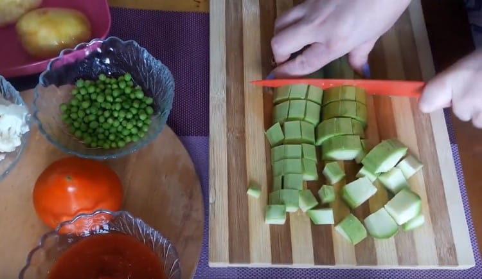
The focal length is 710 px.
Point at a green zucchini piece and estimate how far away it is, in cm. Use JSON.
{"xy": [338, 128], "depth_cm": 72.9}
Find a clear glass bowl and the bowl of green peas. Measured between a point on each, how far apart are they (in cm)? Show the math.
Clear glass bowl: at (91, 69), depth ≈ 75.3 cm
Bowl of green peas: at (103, 99), depth ≈ 71.7 cm
Offset in the image plane ≈ 3.9 cm
Depth offset = 75.3 - 71.7 = 3.6 cm
Distance = sqrt(offset in the image plane^2 + depth offset^2) = sqrt(3.9^2 + 3.6^2) = 5.3 cm
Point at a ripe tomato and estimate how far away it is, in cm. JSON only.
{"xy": [75, 189], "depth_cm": 63.9}
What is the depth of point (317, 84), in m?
0.753
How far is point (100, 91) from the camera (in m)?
0.724
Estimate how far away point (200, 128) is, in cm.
77.8
